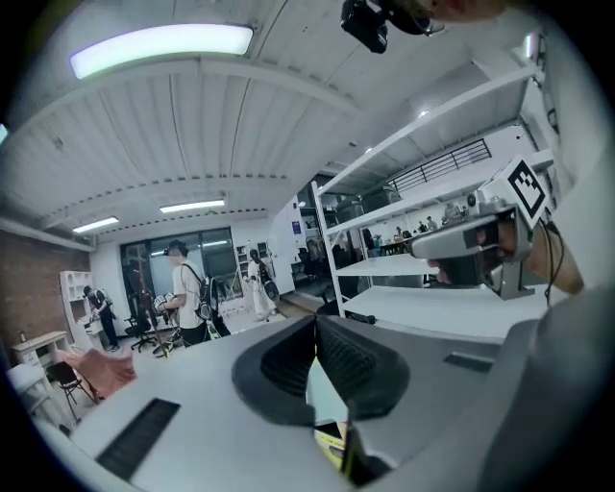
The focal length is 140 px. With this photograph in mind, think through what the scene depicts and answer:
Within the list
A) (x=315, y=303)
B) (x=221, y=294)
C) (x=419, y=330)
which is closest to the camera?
(x=419, y=330)

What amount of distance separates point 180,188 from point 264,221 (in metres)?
2.759

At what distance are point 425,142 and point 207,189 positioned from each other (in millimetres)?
2898

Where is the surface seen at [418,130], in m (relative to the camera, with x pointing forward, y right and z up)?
(0.630, 0.681, 0.718)

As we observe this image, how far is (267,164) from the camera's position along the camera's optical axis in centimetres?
228.1

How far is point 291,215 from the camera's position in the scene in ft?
16.349

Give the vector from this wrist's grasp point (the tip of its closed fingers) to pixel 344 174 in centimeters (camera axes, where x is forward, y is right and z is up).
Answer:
(101.9, 28.8, 64.9)

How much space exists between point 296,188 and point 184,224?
3.191m

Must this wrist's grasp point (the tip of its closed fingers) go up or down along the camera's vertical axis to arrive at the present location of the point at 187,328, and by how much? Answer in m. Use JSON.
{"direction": "down", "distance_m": 0.756}

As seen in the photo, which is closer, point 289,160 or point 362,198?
point 362,198

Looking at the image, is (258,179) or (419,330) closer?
(419,330)

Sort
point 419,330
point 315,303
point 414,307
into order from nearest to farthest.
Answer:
1. point 419,330
2. point 414,307
3. point 315,303

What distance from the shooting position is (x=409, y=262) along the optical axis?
0.958 metres

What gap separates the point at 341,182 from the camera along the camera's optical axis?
1329 millimetres

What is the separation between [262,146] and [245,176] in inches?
32.20

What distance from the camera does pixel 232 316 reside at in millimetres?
3373

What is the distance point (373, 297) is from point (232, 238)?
403.4 centimetres

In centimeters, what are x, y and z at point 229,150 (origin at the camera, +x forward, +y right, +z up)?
(167.5, -112.6, 133.7)

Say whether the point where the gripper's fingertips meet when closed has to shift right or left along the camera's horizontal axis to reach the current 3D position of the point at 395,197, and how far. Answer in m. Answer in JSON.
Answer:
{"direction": "right", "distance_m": 0.695}

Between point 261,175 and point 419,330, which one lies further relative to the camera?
point 261,175

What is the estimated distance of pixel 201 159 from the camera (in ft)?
5.368

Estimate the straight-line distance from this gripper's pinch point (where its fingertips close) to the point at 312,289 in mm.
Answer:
3976

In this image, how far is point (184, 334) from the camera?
1030mm

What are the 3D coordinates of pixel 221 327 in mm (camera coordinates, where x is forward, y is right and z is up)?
(1325, -963, -904)

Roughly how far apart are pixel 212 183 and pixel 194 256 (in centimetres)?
253.5

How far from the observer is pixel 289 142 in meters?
1.872

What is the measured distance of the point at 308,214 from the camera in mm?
5455
